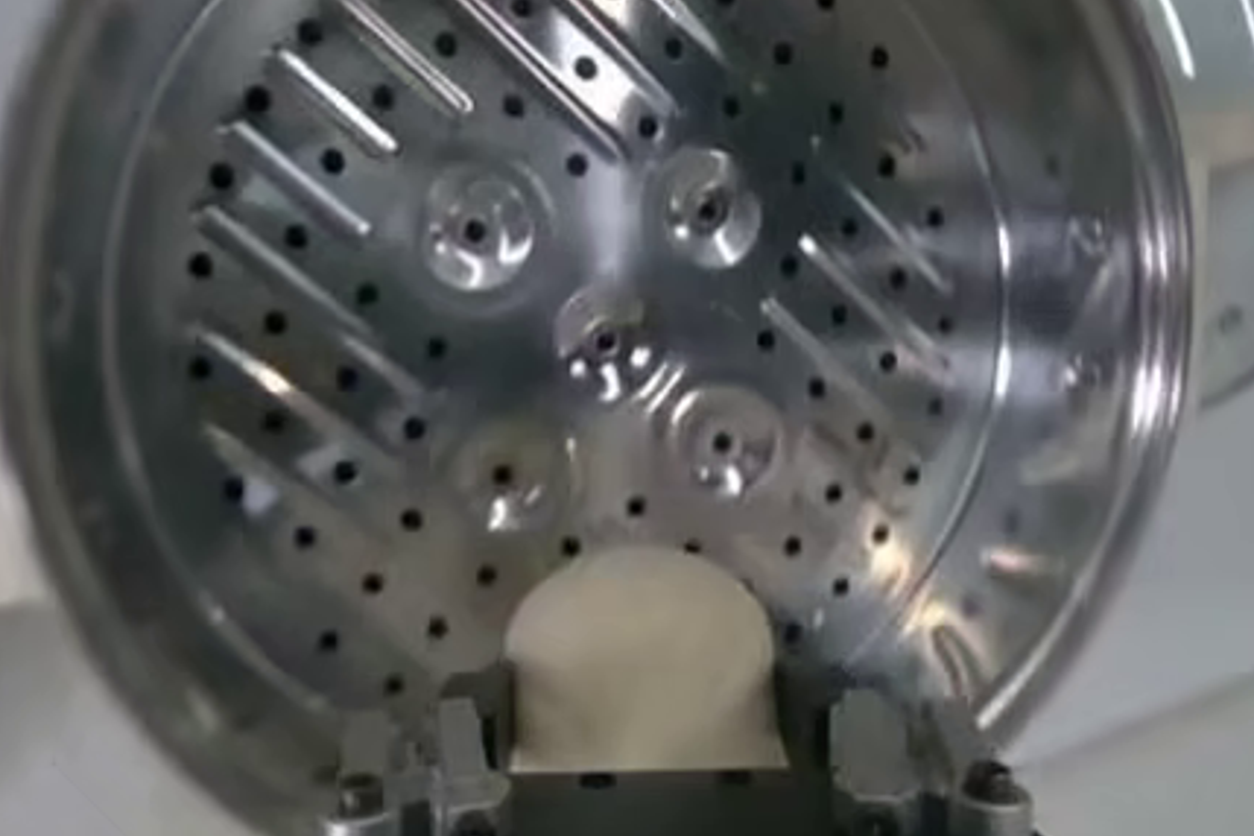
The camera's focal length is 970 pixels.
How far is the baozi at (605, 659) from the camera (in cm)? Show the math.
Physical span: about 6.2 cm
Edges: (513, 662), (773, 655)
Span in pixels = sqrt((773 - 513)^2 + (662 - 655)^2) = 260 px
Depth = focal length * physical span / span in pixels = 970 * 6.2 / 260 = 23.1 cm
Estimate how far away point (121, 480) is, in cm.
25.7
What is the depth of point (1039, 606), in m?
0.28
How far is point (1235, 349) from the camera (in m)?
0.53
